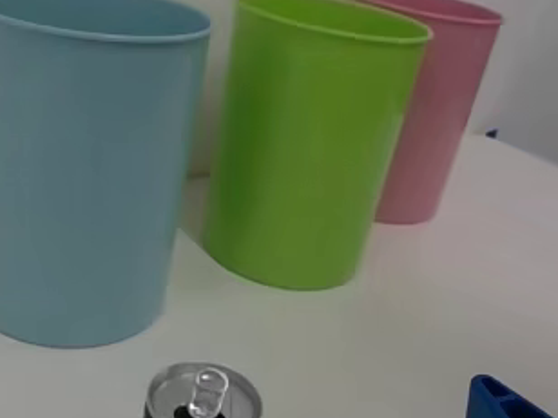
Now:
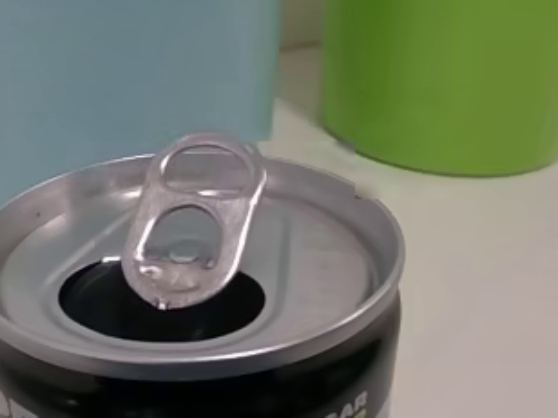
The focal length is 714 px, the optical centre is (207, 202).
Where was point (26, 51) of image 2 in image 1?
[47, 219]
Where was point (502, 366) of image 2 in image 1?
[287, 404]
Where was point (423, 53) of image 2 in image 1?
[269, 214]
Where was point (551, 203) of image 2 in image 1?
[339, 311]
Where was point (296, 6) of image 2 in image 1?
[198, 150]
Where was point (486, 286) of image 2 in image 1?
[289, 360]
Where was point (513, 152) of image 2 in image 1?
[321, 277]
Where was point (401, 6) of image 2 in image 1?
[258, 185]
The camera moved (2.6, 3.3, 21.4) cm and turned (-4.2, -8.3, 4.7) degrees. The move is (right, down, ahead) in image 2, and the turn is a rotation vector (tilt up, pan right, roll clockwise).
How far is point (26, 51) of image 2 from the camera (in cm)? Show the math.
In image 1: (47, 219)
Lens distortion: small
With the camera's turn undone = (47, 219) rotated by (4.2, 8.3, -4.7) degrees = (153, 175)
Disparity in x = 153 - 26 = 127 px
Pixels from centre = 153 - 207 = -54 px
Depth = (focal length * move right - pixels from centre * move ahead) / disparity = (714 * 2.6 - (-54) * 21.4) / 127 = (1856.4 - (-1155.6)) / 127 = 3012 / 127 = 23.7 cm
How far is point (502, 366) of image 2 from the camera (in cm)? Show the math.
In image 1: (287, 404)
Lens distortion: small
With the camera's turn undone = (287, 404) rotated by (4.2, 8.3, -4.7) degrees = (406, 342)
Disparity in x = 406 - 502 = -96 px
Pixels from centre = 406 - 207 = 199 px
Depth = (focal length * move right - pixels from centre * move ahead) / disparity = (714 * 2.6 - 199 * 21.4) / (-96) = (1856.4 - 4258.6) / (-96) = -2402.2 / (-96) = 25.0 cm
